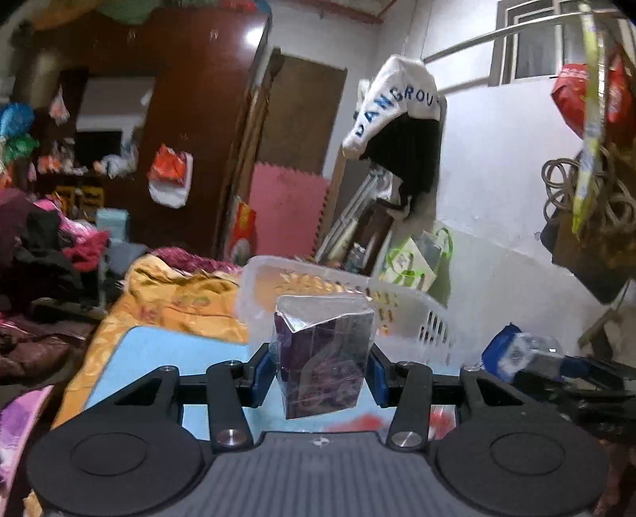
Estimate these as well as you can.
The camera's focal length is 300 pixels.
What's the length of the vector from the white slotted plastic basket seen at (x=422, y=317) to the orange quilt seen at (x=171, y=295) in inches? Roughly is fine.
Around 34 inches.
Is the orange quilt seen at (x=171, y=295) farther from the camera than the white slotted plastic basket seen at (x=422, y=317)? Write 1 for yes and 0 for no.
1
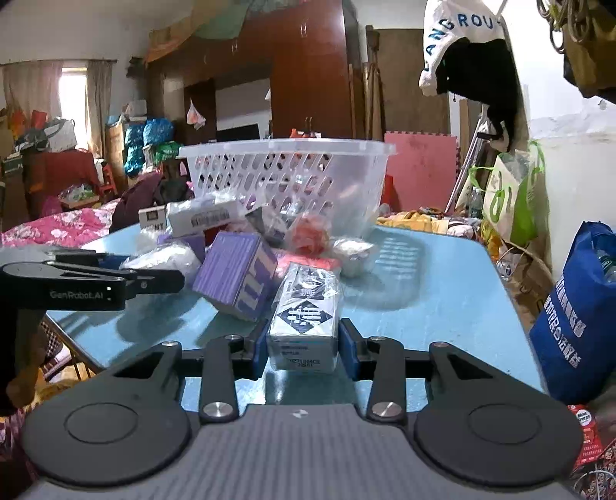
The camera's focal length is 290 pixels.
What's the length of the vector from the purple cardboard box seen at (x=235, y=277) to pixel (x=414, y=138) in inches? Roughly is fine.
Around 109 inches.
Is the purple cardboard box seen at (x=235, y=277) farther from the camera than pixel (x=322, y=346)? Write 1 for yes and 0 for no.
1
